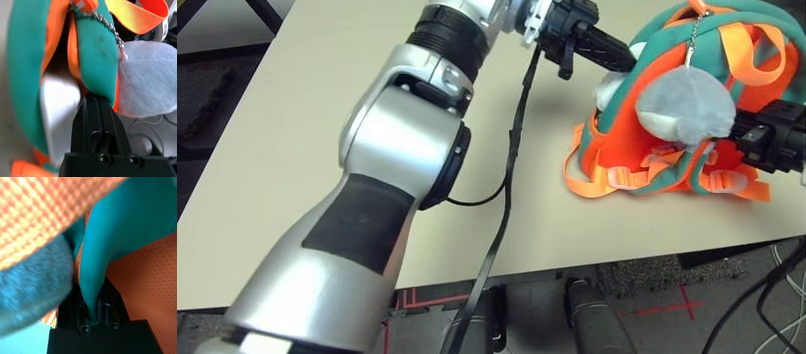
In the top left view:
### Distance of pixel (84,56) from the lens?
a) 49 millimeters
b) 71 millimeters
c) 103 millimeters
c

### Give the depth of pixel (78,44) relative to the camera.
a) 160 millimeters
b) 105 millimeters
b

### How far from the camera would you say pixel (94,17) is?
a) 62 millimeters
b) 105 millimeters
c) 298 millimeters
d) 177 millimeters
b

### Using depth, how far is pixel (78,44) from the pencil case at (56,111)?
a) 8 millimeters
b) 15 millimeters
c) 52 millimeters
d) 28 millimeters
c

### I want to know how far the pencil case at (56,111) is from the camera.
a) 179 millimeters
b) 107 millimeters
b

